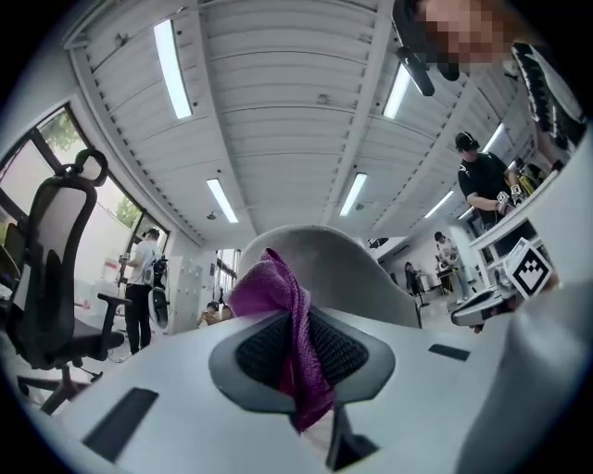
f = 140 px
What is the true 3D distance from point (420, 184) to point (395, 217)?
1.43 m
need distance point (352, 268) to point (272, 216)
3.45 m
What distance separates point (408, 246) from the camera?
5.40 m
